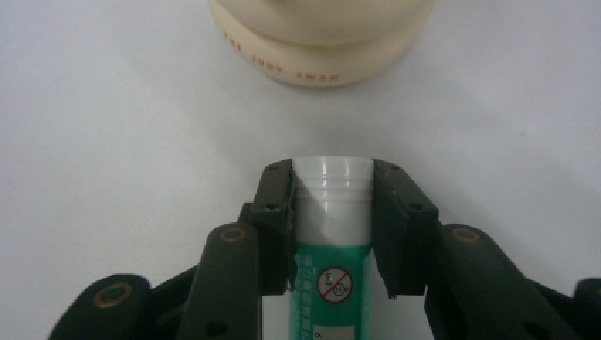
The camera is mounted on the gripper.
Operator: Range to pixel column 126, row 131?
Robot: 14.6 cm.
Operator: Range to pixel column 268, row 46?
Robot: 11.7 cm.
Operator: Range to pixel column 104, row 221?
Robot: 13.8 cm.
